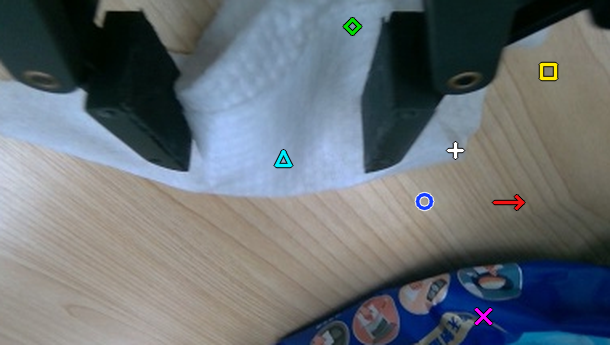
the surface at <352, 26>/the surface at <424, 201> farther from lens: The surface at <424, 201>.
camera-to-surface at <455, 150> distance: 11.3 centimeters.
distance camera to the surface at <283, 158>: 9.6 centimeters.
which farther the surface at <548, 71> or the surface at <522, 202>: The surface at <522, 202>.
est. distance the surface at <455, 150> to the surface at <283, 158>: 5.7 centimeters.
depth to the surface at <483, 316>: 11.6 centimeters.
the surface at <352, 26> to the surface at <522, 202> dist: 9.3 centimeters.
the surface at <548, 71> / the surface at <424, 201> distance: 5.6 centimeters.
